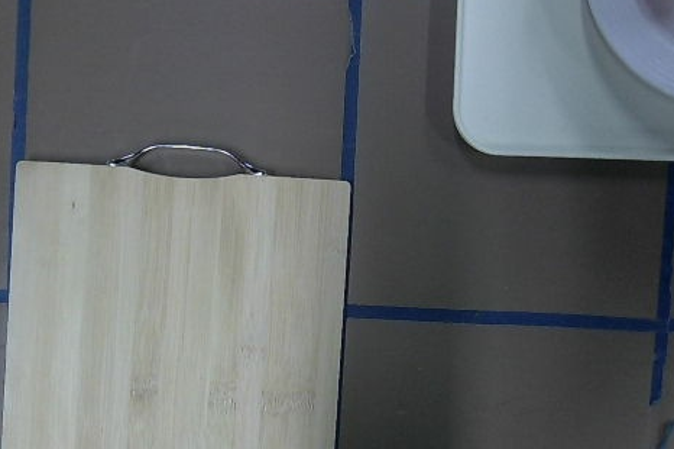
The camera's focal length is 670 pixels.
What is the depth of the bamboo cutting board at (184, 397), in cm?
49.0
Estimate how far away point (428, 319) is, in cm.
49.9
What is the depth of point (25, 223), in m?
0.49
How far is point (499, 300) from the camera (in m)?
0.50
